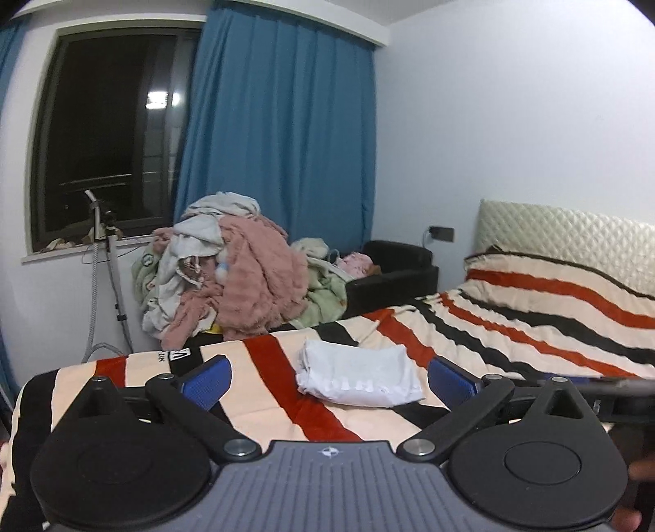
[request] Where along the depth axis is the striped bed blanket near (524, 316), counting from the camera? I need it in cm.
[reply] Approximately 100.4 cm
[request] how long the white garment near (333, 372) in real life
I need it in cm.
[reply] Approximately 27.9 cm
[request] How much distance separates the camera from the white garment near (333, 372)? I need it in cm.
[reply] Approximately 64.9 cm
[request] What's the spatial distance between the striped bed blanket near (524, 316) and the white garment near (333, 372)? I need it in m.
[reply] Approximately 0.824 m
